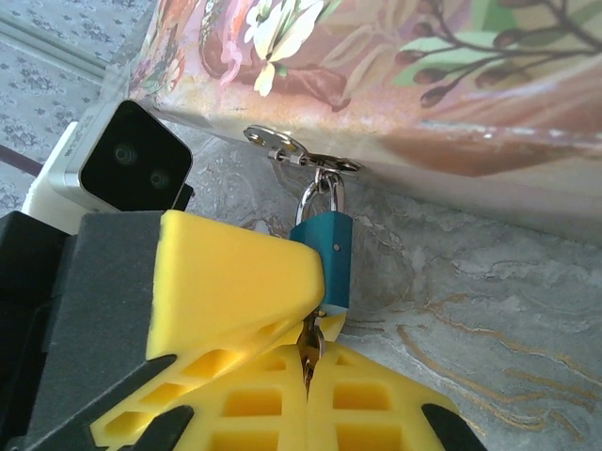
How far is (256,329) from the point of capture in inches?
3.12

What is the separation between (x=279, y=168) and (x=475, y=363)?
0.147m

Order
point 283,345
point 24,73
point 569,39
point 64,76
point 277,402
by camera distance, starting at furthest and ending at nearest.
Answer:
point 64,76 > point 24,73 > point 283,345 > point 277,402 > point 569,39

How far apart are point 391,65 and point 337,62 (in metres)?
0.013

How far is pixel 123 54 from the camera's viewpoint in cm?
61.1

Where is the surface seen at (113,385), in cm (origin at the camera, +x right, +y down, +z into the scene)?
(-3.6, 3.1, 6.9)

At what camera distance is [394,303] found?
146 millimetres

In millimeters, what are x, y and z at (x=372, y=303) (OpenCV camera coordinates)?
(29, 33, 154)

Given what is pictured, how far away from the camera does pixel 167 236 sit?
0.081 m

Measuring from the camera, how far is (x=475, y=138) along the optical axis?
0.055 meters

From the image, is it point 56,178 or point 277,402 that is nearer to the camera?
point 277,402

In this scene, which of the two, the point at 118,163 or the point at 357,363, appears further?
the point at 118,163

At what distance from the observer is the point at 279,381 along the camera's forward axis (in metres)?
0.073

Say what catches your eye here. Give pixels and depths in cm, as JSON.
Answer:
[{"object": "padlock", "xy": [329, 258], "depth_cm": 8.9}, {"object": "key", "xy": [310, 349], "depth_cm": 8.9}]

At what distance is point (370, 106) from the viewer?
0.068 metres

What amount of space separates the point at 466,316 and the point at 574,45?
97 mm

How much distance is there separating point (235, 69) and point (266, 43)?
0.52 inches

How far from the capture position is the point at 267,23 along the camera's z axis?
93 mm
